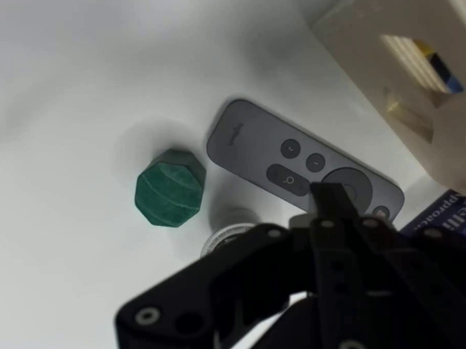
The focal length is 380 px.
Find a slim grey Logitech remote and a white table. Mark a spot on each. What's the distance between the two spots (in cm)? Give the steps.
Slim grey Logitech remote: pixel (303, 157), depth ≈ 25.4 cm
White table: pixel (53, 267), depth ≈ 26.2 cm
Difference across the image ≈ 18.8 cm
Depth difference = 26.2 − 25.4 = 0.8 cm
Total distance = √(difference across the image² + depth difference²) = √(18.8² + 0.8²) = 18.8 cm
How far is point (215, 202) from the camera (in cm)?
26.1
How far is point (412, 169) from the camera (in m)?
0.267
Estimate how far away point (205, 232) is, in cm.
26.5
